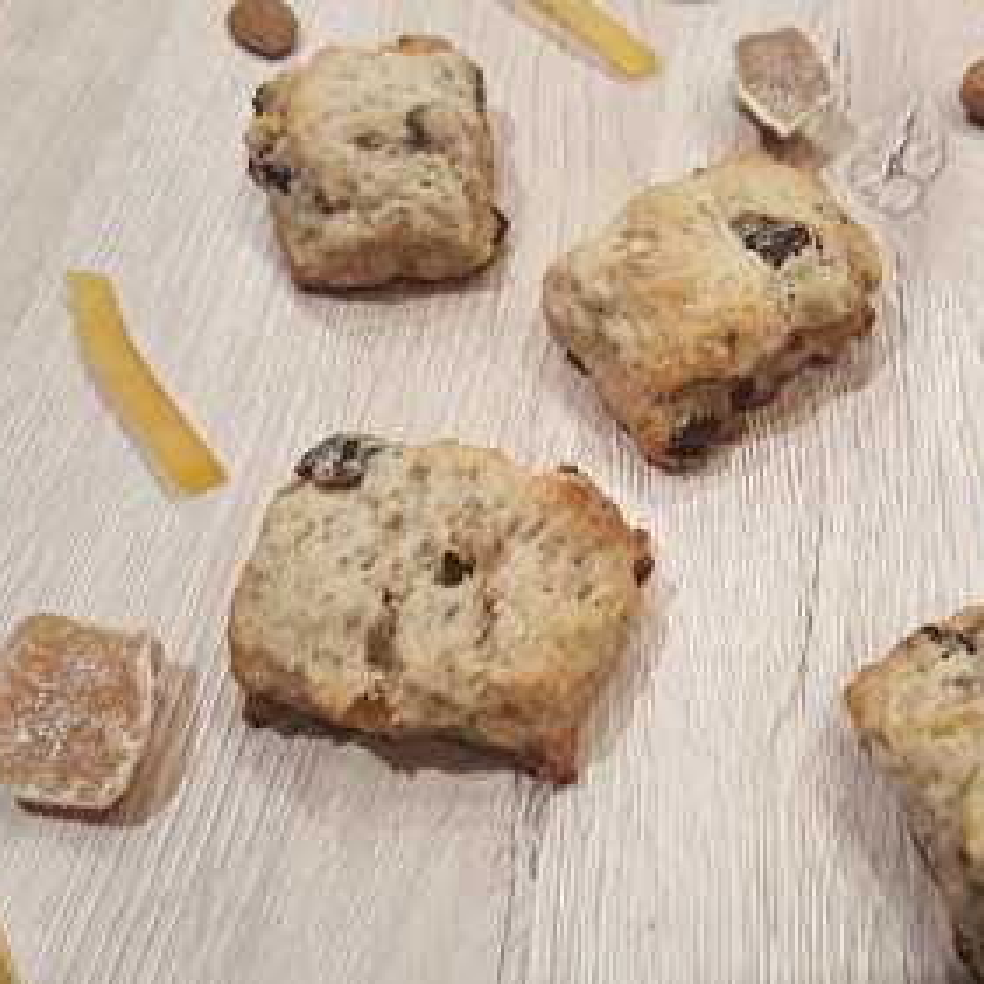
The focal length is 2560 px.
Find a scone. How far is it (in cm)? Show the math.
Position in the image: (439, 597)
Edge pixels: (243, 579), (632, 618)
Size in pixels = √((632 − 243)² + (618 − 579)²) = 391 px
Actual size ≈ 6.0 cm
Distance from the camera = focal length × actual size ÷ size in pixels = 2560 × 6.0 ÷ 391 = 39.3 cm
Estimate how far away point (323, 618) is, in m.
0.392
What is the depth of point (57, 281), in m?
0.453
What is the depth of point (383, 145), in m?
0.443
